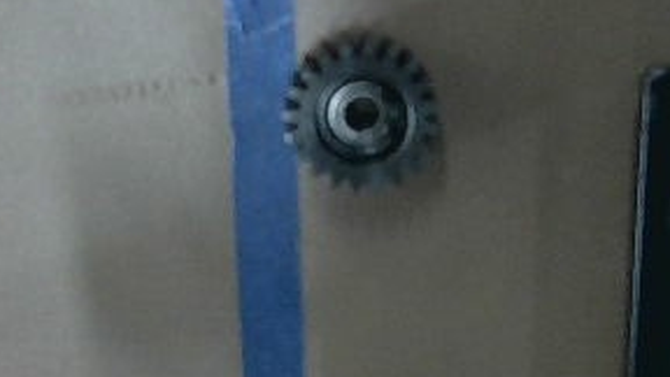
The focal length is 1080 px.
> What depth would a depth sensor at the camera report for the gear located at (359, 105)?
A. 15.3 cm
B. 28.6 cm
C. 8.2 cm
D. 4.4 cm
A
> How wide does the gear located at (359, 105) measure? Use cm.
2.2 cm.
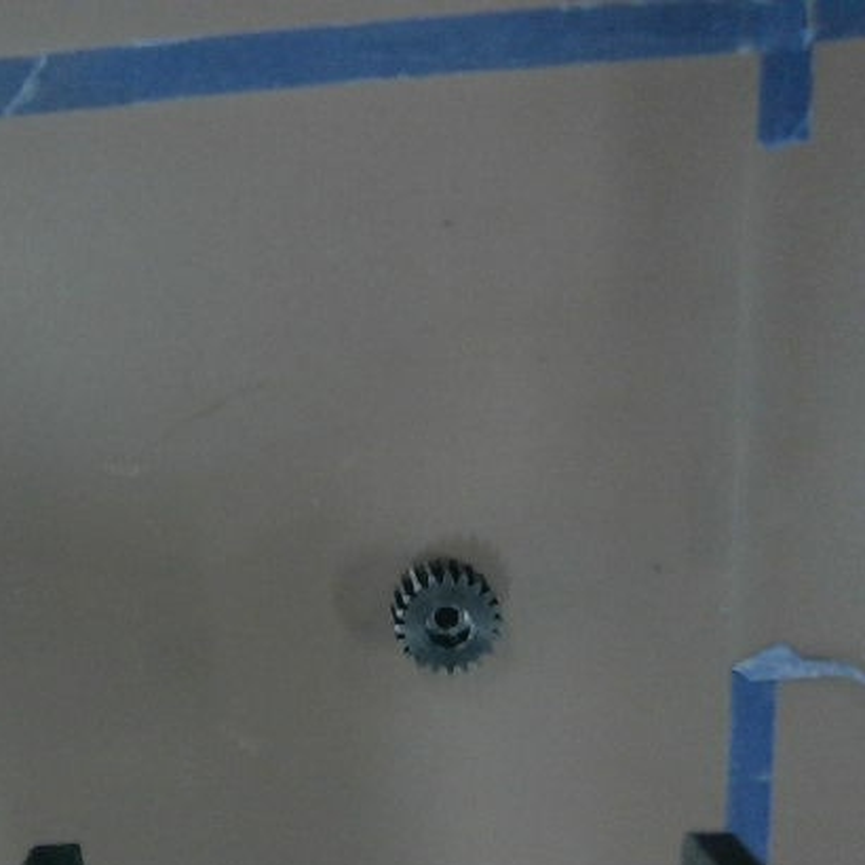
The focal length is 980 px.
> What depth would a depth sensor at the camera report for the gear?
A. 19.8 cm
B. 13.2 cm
A
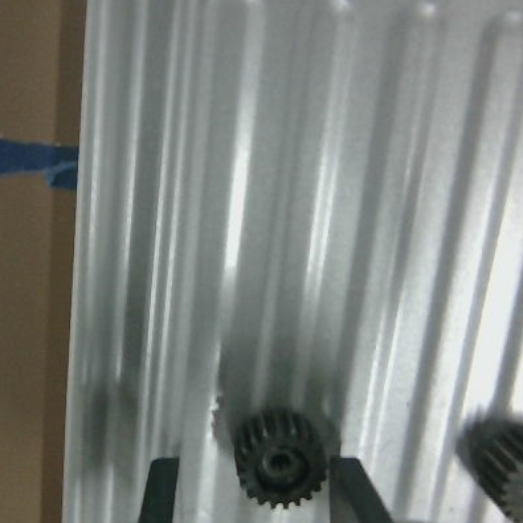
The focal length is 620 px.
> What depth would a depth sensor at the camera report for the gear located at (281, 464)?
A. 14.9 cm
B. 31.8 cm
A
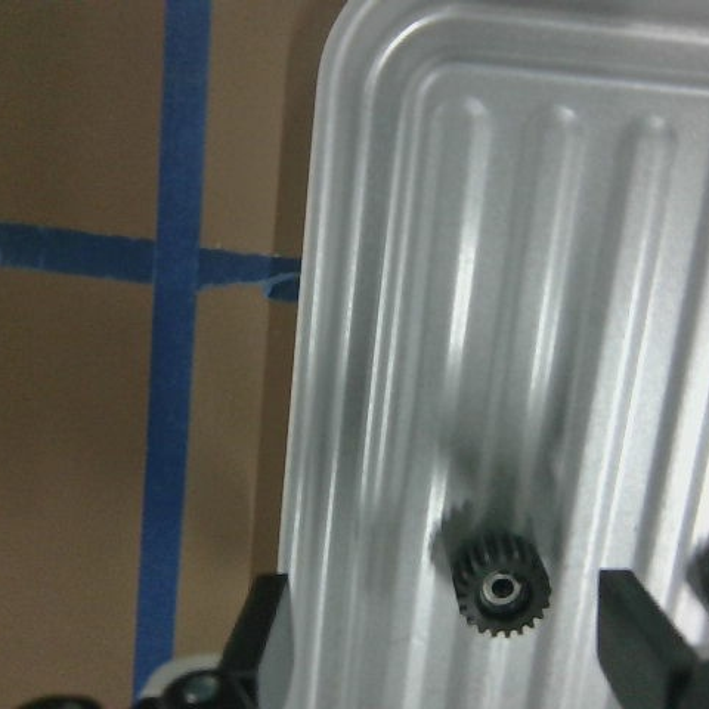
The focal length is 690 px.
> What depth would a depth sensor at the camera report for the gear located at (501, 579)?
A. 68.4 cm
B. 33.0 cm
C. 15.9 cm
C
